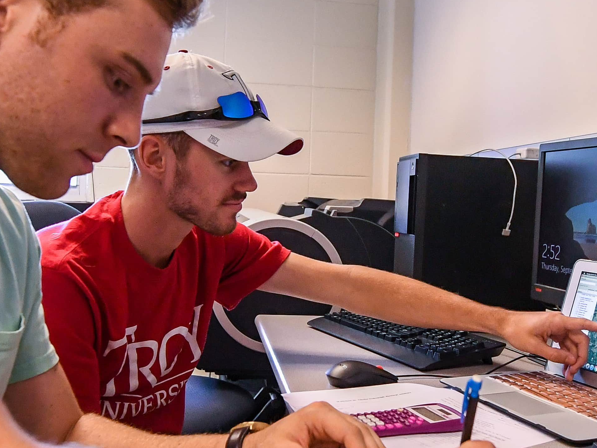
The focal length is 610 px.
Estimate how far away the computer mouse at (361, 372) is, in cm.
103.3
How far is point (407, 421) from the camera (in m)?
0.82
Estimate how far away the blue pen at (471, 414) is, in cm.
65.5
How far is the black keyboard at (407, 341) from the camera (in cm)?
121.1
